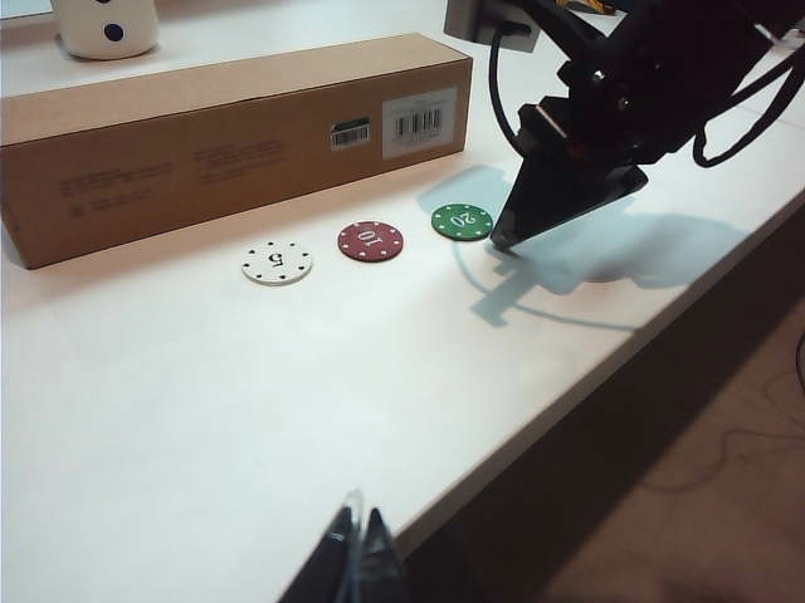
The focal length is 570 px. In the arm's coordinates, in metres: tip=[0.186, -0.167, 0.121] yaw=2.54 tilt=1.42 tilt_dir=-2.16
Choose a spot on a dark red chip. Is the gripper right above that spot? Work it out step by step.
Dark red chip: at (367, 241)
Spot straight below the gripper: below the picture
Offset right in the picture ≈ -0.022 m
Offset up in the picture ≈ 0.230 m
Picture right, in the arm's axes = (cos(yaw), sin(yaw)) = (cos(2.54), sin(2.54)) = (-0.824, 0.566)
Picture up, in the arm's axes = (-sin(yaw), cos(yaw)) = (-0.566, -0.824)
Move = offset right · picture right + offset up · picture up = -0.022 · (-0.824, 0.566) + 0.230 · (-0.566, -0.824) = (-0.112, -0.202) m
Goal = tip + move = (0.186, -0.167) + (-0.112, -0.202) = (0.074, -0.369) m
Length of the move = √((-0.112)² + (-0.202)²) = 0.231 m
Lined up (within 0.02 m)? 0.231 ≥ 0.02, so no
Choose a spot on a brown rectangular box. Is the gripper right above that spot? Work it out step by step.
Brown rectangular box: at (116, 162)
Spot straight below the gripper: below the picture
Offset right in the picture ≈ -0.147 m
Offset up in the picture ≈ 0.223 m
Picture right, in the arm's axes = (cos(yaw), sin(yaw)) = (cos(2.54), sin(2.54)) = (-0.824, 0.566)
Picture up, in the arm's axes = (-sin(yaw), cos(yaw)) = (-0.566, -0.824)
Move = offset right · picture right + offset up · picture up = -0.147 · (-0.824, 0.566) + 0.223 · (-0.566, -0.824) = (-0.005, -0.267) m
Goal = tip + move = (0.186, -0.167) + (-0.005, -0.267) = (0.181, -0.434) m
Length of the move = √((-0.005)² + (-0.267)²) = 0.267 m
Lined up (within 0.02 m)? 0.267 ≥ 0.02, so no
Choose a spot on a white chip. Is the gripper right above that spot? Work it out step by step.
White chip: at (272, 263)
Spot straight below the gripper: below the picture
Offset right in the picture ≈ -0.072 m
Offset up in the picture ≈ 0.207 m
Picture right, in the arm's axes = (cos(yaw), sin(yaw)) = (cos(2.54), sin(2.54)) = (-0.824, 0.566)
Picture up, in the arm's axes = (-sin(yaw), cos(yaw)) = (-0.566, -0.824)
Move = offset right · picture right + offset up · picture up = -0.072 · (-0.824, 0.566) + 0.207 · (-0.566, -0.824) = (-0.058, -0.211) m
Goal = tip + move = (0.186, -0.167) + (-0.058, -0.211) = (0.128, -0.378) m
Length of the move = √((-0.058)² + (-0.211)²) = 0.219 m
Lined up (within 0.02 m)? 0.219 ≥ 0.02, so no
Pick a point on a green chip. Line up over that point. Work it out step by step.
Green chip: at (457, 220)
Spot straight below the gripper: below the picture
Offset right in the picture ≈ 0.031 m
Offset up in the picture ≈ 0.258 m
Picture right, in the arm's axes = (cos(yaw), sin(yaw)) = (cos(2.54), sin(2.54)) = (-0.824, 0.566)
Picture up, in the arm's axes = (-sin(yaw), cos(yaw)) = (-0.566, -0.824)
Move = offset right · picture right + offset up · picture up = 0.031 · (-0.824, 0.566) + 0.258 · (-0.566, -0.824) = (-0.172, -0.195) m
Goal = tip + move = (0.186, -0.167) + (-0.172, -0.195) = (0.014, -0.362) m
Length of the move = √((-0.172)² + (-0.195)²) = 0.260 m
Lined up before moving (within 0.02 m)? 0.260 ≥ 0.02, so no
